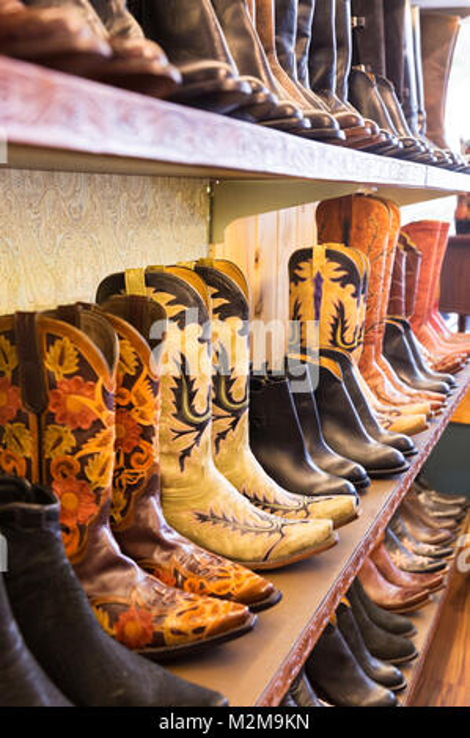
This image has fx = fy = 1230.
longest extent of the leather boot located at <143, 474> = 0.32 meters
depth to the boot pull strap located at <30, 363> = 1.17 meters
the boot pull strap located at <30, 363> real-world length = 0.10 meters
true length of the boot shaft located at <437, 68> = 0.28 meters
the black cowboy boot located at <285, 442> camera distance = 1.63 meters
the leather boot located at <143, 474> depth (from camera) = 1.30 meters
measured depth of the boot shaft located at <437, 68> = 2.71 meters
